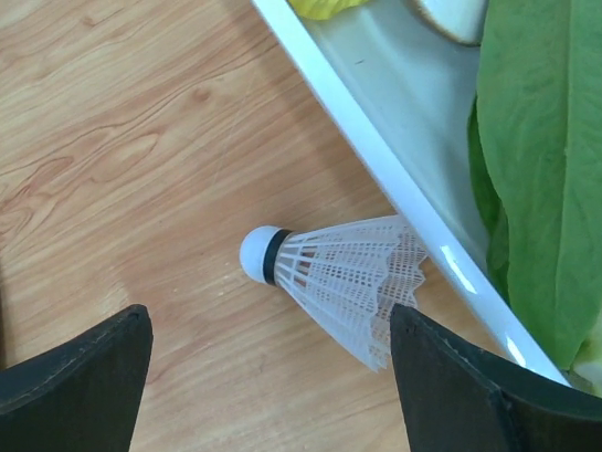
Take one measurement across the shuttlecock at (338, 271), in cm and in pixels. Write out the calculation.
True size: about 4.8 cm
Endpoints: (307, 312), (379, 218)
Size in the image = sqrt((379 - 307)^2 + (312 - 218)^2) = 118 px
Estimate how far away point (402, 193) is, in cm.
13.9
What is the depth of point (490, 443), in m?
0.08
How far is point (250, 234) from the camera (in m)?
0.21
